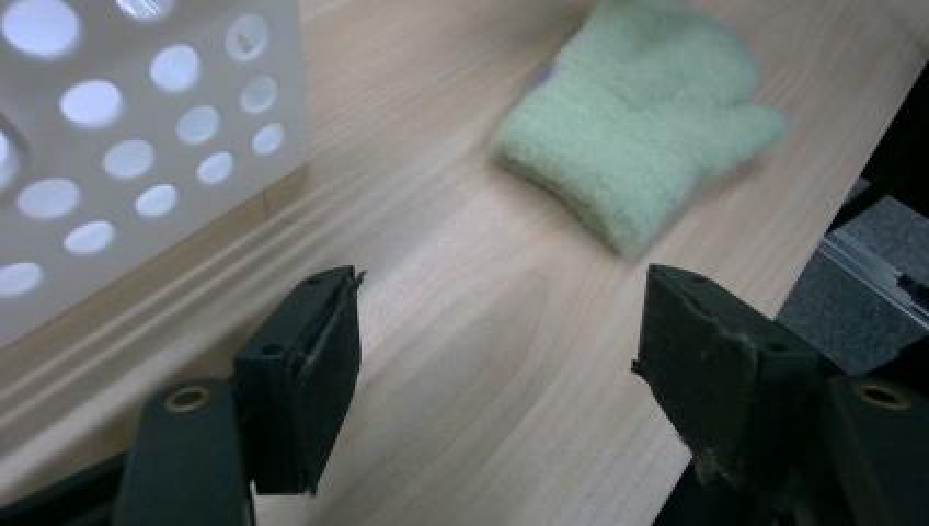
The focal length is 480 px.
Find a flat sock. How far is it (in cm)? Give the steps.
Pixel: (638, 132)
Endpoints: (559, 53), (715, 180)
Apparent span = √((715 − 559)² + (180 − 53)²) = 201 px
True span ≈ 6.9 cm
Distance = focal length × true span ÷ apparent span = 480 × 6.9 ÷ 201 = 16.5 cm
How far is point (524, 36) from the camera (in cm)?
19.4
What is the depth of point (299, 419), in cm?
6.5
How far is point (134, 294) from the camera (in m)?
0.118
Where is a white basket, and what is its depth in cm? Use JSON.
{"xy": [141, 143], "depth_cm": 9.3}
